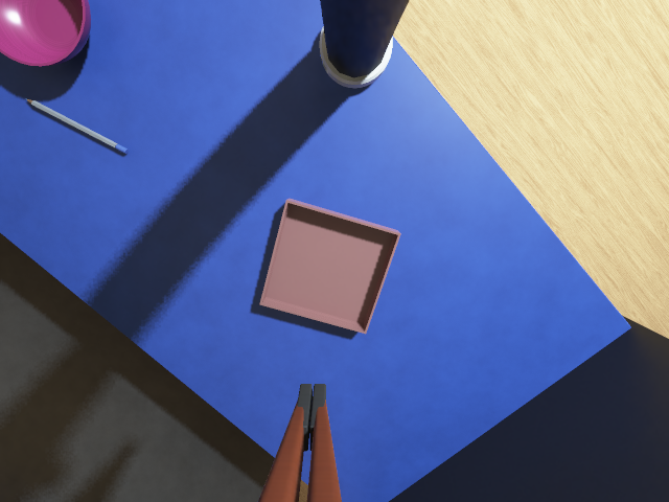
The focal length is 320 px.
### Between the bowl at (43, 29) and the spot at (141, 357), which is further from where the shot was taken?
the spot at (141, 357)

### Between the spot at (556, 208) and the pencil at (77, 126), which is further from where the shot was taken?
the spot at (556, 208)

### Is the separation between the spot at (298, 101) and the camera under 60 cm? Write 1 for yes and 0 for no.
1

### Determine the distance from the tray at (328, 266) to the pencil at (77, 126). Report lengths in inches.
15.3 in

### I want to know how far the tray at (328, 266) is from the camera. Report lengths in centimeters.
47.3 cm

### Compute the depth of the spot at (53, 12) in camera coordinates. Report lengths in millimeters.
398 mm

